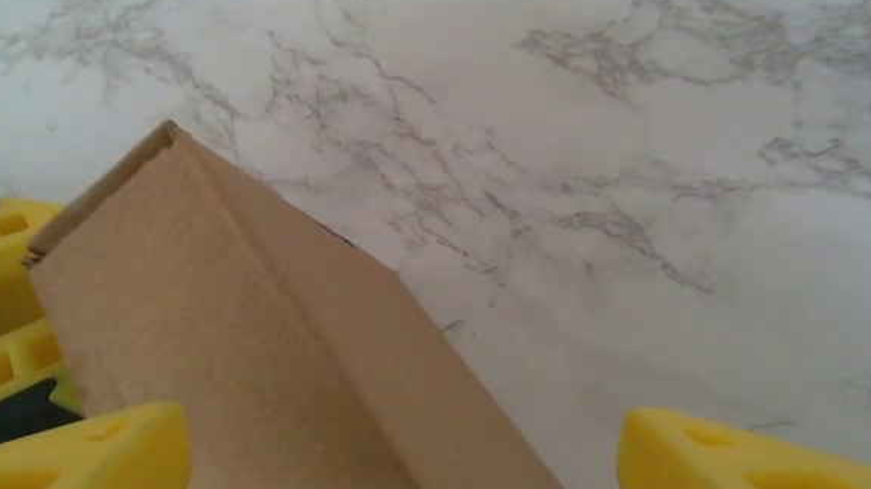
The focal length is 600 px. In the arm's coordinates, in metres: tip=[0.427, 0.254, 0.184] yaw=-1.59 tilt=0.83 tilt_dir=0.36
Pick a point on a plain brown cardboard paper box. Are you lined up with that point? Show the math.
Plain brown cardboard paper box: at (350, 442)
Where the gripper would land if lowered vertically: (562, 418)
Gap right in the picture ≈ -0.017 m
Gap up in the picture ≈ -0.002 m
Picture right, in the arm's axes = (cos(yaw), sin(yaw)) = (cos(-1.59), sin(-1.59)) = (-0.019, -1.000)
Picture up, in the arm's axes = (-sin(yaw), cos(yaw)) = (1.000, -0.019)
Move = gap right · picture right + gap up · picture up = -0.017 · (-0.019, -1.000) + (-0.002) · (1.000, -0.019) = (-0.002, 0.017) m
Target = tip + move = (0.427, 0.254) + (-0.002, 0.017) = (0.425, 0.271) m
Distance to move = √((-0.002)² + 0.017²) = 0.017 m
Lined up (within 0.02 m)? 0.017 < 0.02, so yes
